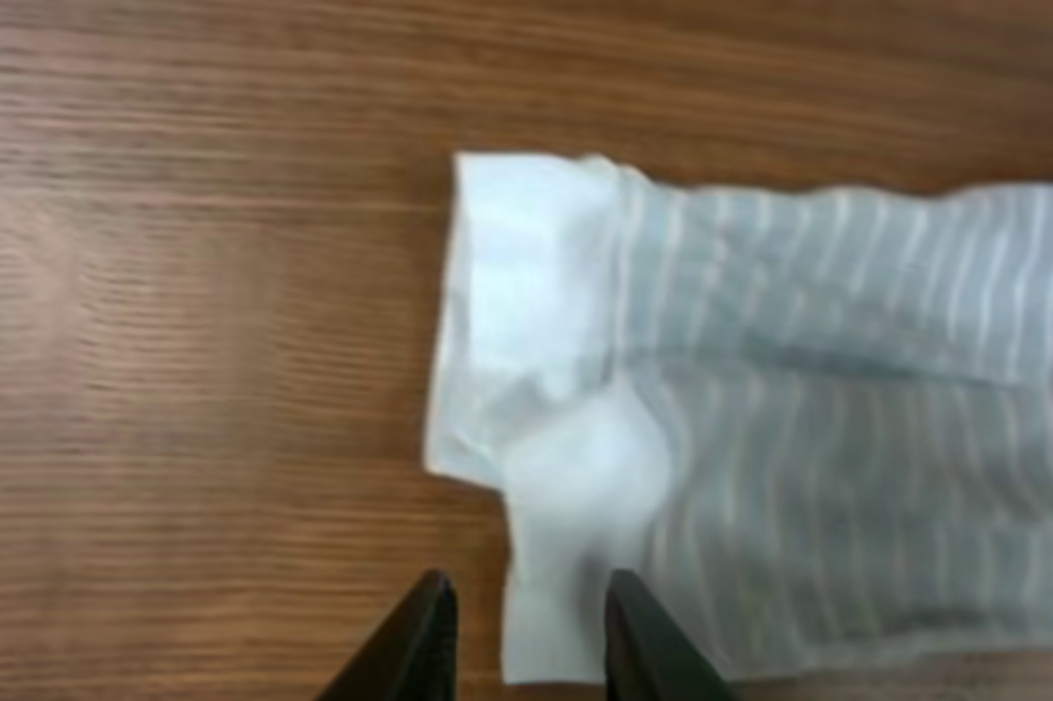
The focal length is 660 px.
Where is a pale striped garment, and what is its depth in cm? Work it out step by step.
Location: (895, 357)
Edges: (807, 194), (807, 669)
Apparent size = 669 - 194 = 475 px
Physical size ≈ 11.5 cm
Distance from the camera = focal length · physical size / apparent size = 660 · 11.5 / 475 = 16.0 cm
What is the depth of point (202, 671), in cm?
14.5
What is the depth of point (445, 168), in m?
0.144
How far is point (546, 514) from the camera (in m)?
0.136
